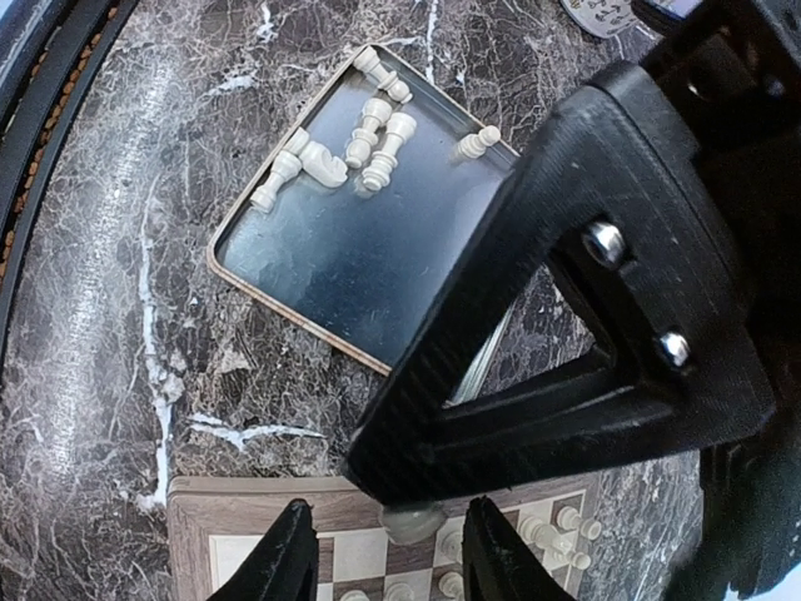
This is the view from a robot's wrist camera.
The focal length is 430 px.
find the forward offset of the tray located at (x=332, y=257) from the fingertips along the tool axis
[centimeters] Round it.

16

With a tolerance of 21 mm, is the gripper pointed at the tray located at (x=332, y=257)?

Nope.

